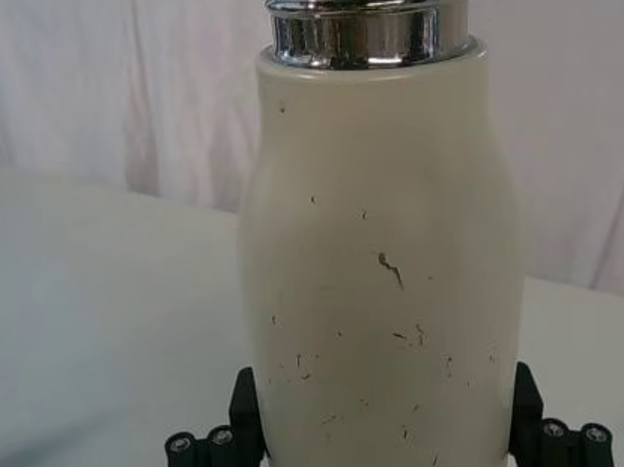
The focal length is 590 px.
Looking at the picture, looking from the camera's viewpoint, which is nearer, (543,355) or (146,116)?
(543,355)

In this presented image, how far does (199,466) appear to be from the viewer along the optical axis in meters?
0.154

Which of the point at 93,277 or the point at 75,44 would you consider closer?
the point at 93,277

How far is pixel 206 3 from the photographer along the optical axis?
593 mm

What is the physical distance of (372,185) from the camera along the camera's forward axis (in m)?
0.111

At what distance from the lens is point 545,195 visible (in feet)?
1.622

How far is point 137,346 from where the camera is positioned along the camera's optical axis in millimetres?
437

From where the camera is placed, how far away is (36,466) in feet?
1.128

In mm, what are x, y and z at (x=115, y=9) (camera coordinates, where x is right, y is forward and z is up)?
(-216, 654, 247)

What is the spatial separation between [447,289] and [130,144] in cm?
66.4

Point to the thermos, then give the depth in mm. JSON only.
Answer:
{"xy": [381, 319], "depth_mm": 122}

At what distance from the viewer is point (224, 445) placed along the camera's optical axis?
0.155m

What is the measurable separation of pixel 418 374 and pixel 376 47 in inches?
2.74

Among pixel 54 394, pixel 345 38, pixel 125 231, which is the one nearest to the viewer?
pixel 345 38

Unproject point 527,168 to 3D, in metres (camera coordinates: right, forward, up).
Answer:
(0.185, 0.493, 0.056)

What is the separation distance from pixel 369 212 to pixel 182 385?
31.6 centimetres

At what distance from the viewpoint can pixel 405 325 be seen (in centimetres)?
12.2

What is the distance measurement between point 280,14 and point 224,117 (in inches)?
21.34
